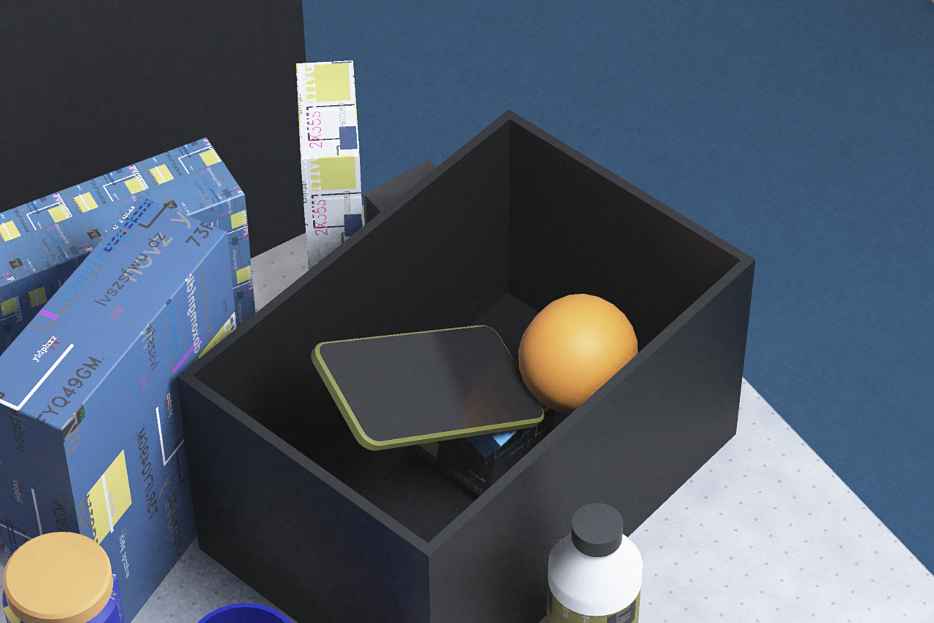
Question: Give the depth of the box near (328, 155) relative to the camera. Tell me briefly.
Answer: Its depth is about 173 cm.

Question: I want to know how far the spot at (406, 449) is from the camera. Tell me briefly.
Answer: Close to 180 cm.

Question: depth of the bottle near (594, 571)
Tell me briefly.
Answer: Maybe 161 cm.

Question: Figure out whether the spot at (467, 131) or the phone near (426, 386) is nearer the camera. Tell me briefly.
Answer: The phone near (426, 386) is nearer.

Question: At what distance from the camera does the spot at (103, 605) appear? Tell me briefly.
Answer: 156 cm or so.

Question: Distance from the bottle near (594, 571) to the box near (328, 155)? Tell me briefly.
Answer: Somewhere around 32 cm.

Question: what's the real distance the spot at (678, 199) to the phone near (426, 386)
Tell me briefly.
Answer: Around 163 cm, point to point.

